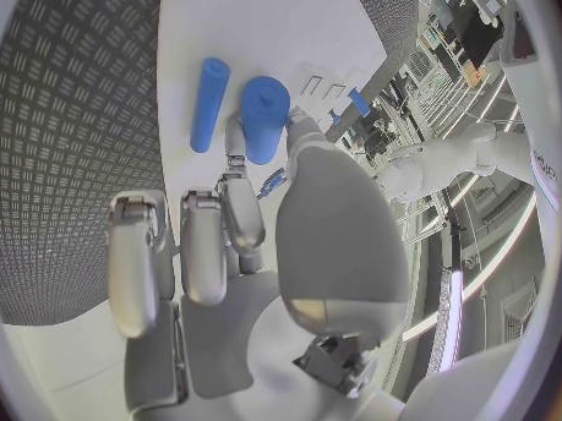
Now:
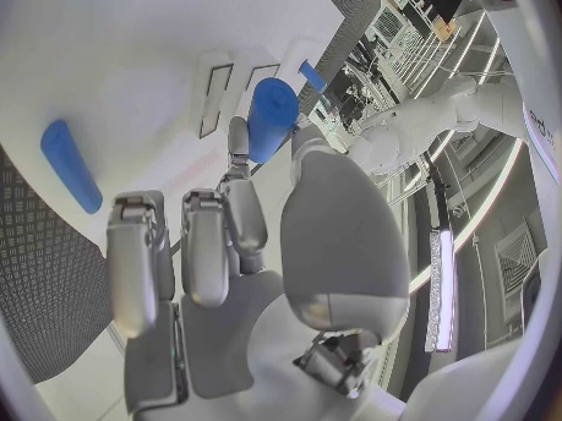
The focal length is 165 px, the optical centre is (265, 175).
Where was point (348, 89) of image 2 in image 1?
[375, 122]
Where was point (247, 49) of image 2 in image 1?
[327, 69]
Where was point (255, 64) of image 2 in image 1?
[333, 81]
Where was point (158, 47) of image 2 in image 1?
[288, 46]
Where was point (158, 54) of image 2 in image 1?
[285, 51]
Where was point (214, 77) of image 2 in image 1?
[310, 82]
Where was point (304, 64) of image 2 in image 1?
[353, 90]
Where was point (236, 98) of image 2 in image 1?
[313, 104]
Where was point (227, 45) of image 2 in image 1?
[318, 62]
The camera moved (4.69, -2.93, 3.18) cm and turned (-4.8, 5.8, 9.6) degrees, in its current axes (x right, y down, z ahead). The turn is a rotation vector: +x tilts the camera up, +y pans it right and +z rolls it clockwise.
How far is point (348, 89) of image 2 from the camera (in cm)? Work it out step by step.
Same point in image 1: (375, 122)
Lens distortion: too large to triangulate
Estimated depth ~ 164.4 cm
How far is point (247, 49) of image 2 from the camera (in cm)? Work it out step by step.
Same point in image 1: (327, 69)
Lens distortion: too large to triangulate
Estimated depth ~ 11.8 cm
